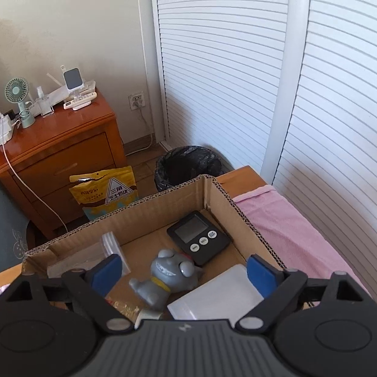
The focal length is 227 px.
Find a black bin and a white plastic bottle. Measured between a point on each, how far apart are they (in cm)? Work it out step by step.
Black bin: pixel (188, 167), depth ~ 92.6 cm
White plastic bottle: pixel (218, 300), depth ~ 18.8 cm
Difference in the image plane ~ 23.8 cm
Depth difference = 92.6 - 18.8 = 73.8 cm
Distance = sqrt(difference in the image plane**2 + depth difference**2) = sqrt(23.8**2 + 73.8**2) = 77.5 cm
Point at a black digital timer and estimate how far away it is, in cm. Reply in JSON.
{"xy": [198, 236], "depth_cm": 27.7}
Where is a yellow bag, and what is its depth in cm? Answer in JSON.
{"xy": [105, 191], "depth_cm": 81.7}
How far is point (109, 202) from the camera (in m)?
0.85
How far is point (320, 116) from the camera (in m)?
0.38
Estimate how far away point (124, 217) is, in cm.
25.6
